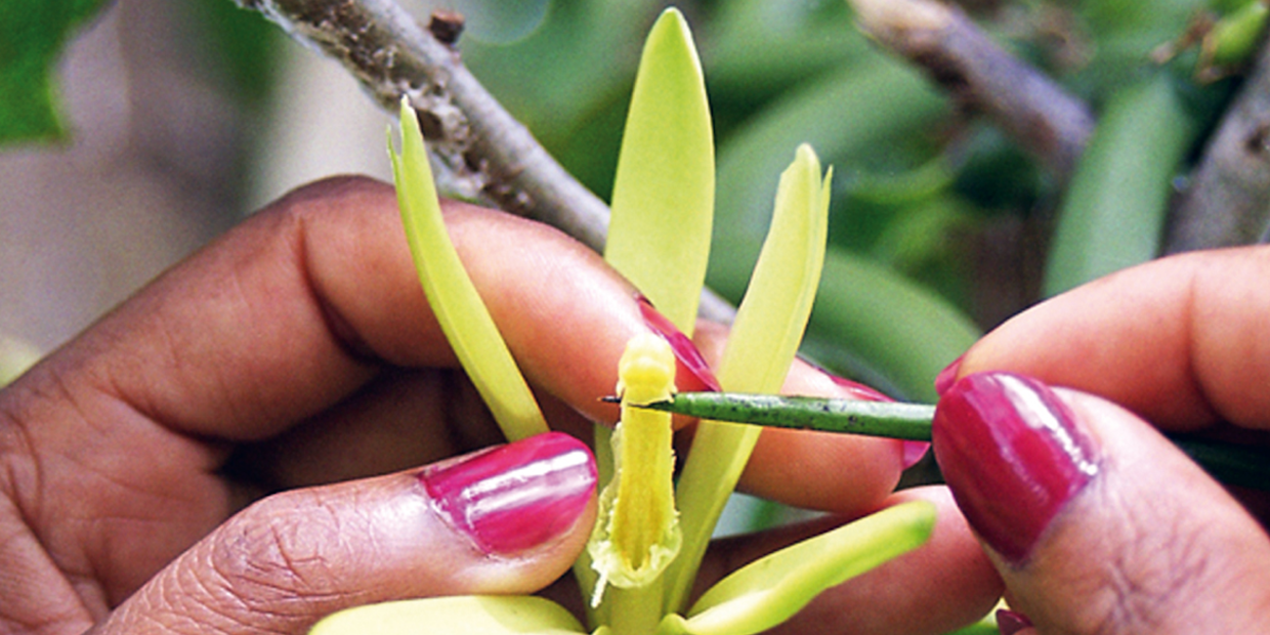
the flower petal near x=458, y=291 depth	4.3 in
